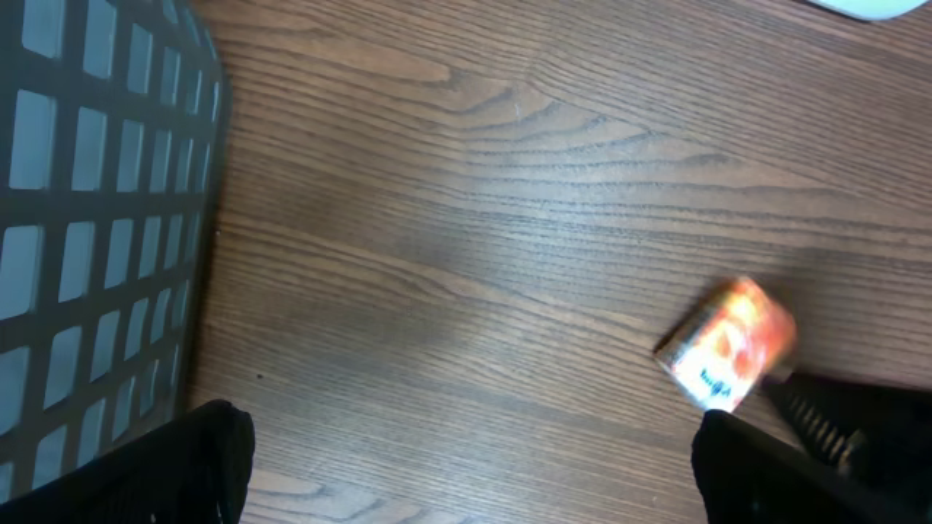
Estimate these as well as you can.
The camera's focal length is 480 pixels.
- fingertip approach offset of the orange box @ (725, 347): 17cm
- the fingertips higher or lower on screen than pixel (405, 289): lower
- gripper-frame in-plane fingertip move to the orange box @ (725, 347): 16cm right / 11cm down
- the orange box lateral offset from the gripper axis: 16cm right
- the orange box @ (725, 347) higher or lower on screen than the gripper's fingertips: higher
